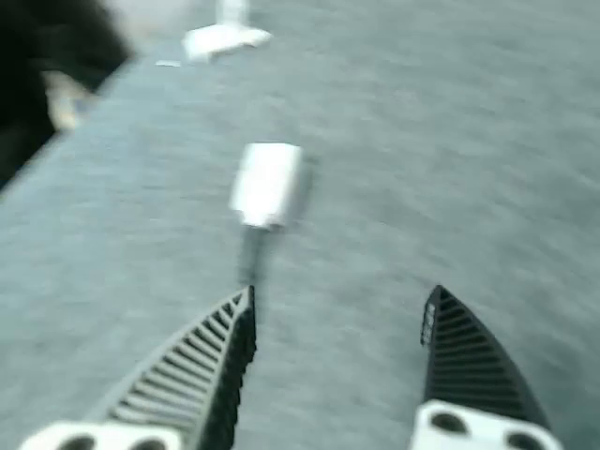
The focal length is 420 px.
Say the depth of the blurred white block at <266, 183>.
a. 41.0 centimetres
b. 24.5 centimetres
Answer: b. 24.5 centimetres
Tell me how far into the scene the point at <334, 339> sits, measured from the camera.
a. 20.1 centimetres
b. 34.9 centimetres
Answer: a. 20.1 centimetres
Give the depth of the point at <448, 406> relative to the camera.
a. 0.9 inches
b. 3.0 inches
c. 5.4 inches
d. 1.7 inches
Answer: b. 3.0 inches
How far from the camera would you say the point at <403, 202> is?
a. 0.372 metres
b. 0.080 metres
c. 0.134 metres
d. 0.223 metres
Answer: d. 0.223 metres
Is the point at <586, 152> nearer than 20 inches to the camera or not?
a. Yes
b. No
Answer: a. Yes
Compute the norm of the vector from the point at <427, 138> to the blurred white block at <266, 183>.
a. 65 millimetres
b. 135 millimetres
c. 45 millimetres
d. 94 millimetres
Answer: d. 94 millimetres
